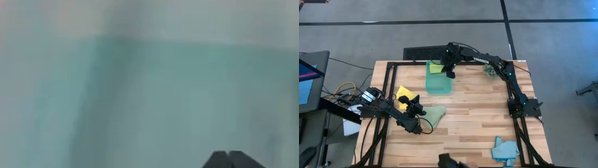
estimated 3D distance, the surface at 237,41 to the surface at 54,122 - 13.9 centimeters
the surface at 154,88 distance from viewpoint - 24.8 centimeters
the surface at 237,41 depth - 25.3 centimeters
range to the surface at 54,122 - 25.0 centimeters
